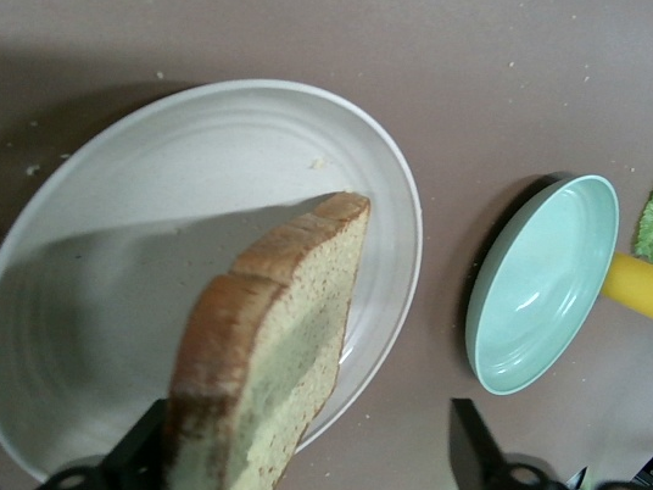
I need the actual distance from the plate at x=135, y=213 to pixel x=272, y=21, not the on-screen one. Give it in millimetres. 96 millimetres
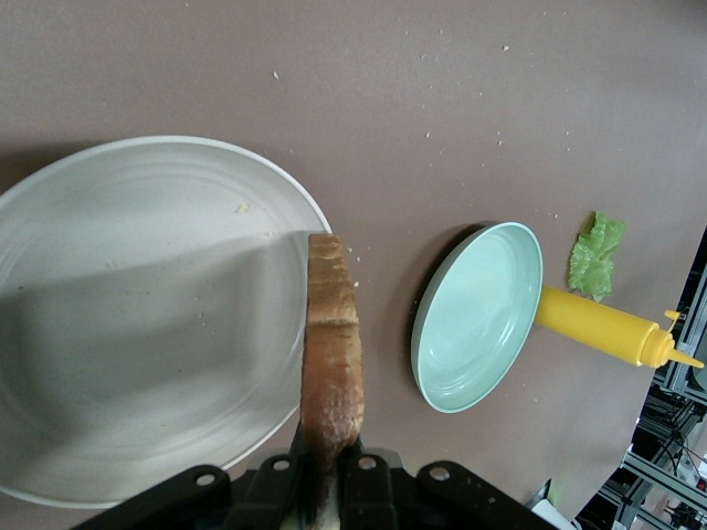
I need the actual distance from pixel x=31, y=46 to the beige plate at x=134, y=320, not the on-screen one. Give it in millimetres. 125 millimetres
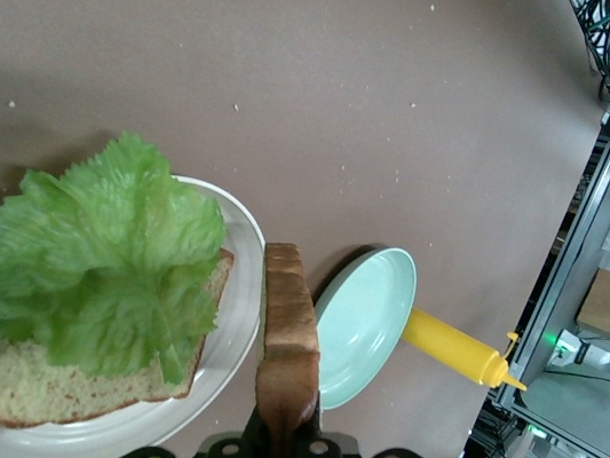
I need the actual distance from pixel x=326, y=175 to the lettuce leaf at x=100, y=265, not the on-screen one. Give it in millimetres. 217 millimetres
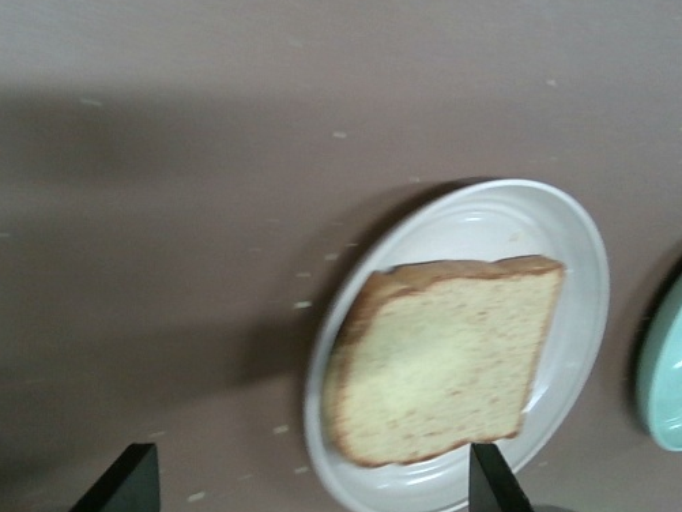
I need the actual distance from pixel x=572, y=410 to pixel x=368, y=477, not the on-screen one. Give it in millimetres. 192 millimetres
